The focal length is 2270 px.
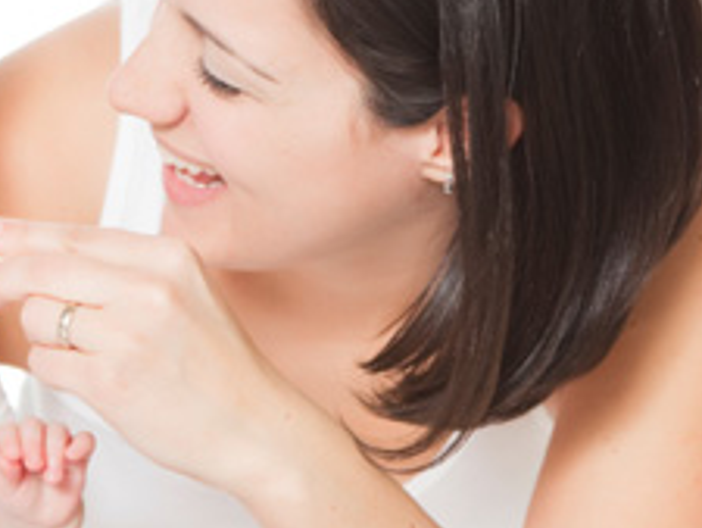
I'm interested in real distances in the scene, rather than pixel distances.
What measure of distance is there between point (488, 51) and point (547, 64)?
5cm

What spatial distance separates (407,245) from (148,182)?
0.73 ft

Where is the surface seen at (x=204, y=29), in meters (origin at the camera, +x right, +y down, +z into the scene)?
(-0.09, -0.15, 1.41)

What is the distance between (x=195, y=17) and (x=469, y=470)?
51cm

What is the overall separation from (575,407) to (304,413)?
31 cm

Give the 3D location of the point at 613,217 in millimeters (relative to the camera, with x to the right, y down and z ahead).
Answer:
(176, -32, 1535)

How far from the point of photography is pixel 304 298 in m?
1.74

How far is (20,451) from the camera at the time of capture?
1.43 metres

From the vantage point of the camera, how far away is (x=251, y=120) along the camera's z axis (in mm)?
1412

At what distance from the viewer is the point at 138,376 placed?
1.32m

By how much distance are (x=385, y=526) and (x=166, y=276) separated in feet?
0.69

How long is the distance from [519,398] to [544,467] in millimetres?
56

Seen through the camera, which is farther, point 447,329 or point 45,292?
point 447,329

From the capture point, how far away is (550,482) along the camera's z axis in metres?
1.60

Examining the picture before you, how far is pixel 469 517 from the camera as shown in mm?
1803

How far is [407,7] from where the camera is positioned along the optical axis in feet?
4.59

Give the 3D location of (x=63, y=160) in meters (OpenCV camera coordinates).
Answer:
(-0.22, -0.08, 1.76)

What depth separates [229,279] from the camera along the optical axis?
1.76m

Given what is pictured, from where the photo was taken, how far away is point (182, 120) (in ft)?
4.73
